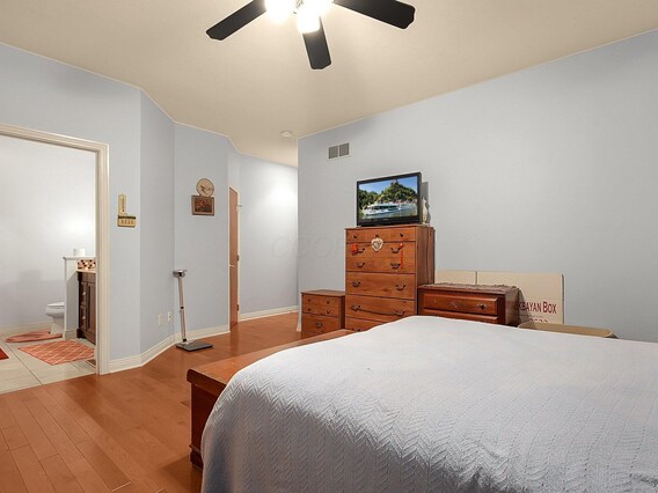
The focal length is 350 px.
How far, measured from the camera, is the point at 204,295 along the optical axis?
4.79 metres

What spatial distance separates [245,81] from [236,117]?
97 cm

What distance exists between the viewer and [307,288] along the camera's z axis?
484 cm

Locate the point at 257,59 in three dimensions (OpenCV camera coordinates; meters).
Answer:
(-0.59, -1.55, 2.95)

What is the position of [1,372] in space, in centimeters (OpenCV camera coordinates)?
(-303, 117, 340)

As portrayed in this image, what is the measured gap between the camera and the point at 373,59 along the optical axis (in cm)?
295

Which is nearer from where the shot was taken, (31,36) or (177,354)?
(31,36)

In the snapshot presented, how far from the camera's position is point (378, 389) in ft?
3.29

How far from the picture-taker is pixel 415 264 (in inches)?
128

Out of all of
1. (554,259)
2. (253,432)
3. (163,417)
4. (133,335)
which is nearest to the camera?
(253,432)

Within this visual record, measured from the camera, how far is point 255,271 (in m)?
6.04

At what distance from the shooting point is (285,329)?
5118 mm

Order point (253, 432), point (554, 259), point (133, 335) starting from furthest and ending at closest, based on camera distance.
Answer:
point (133, 335) → point (554, 259) → point (253, 432)

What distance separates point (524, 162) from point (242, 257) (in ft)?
14.2

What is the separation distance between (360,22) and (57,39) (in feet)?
7.50

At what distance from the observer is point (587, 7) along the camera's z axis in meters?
2.24

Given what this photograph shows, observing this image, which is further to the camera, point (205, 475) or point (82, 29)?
point (82, 29)

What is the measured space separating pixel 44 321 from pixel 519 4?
22.2 ft

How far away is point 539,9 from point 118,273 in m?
4.02

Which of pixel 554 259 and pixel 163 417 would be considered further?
pixel 554 259

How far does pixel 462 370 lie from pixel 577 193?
242 cm

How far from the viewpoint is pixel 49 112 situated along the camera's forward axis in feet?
9.97

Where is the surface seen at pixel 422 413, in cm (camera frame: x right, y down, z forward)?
(23, 42, 86)
